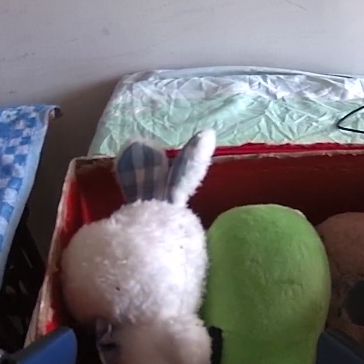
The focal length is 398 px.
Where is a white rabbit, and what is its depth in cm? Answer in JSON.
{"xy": [145, 275], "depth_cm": 15.9}
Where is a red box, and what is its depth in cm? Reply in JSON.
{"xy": [295, 179], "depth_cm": 24.7}
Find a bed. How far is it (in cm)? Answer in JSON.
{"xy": [269, 110], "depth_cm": 52.1}
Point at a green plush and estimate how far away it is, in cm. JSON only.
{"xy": [269, 295], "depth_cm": 18.1}
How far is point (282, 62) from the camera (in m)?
0.591
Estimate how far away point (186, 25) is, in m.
0.548
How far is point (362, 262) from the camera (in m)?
0.222
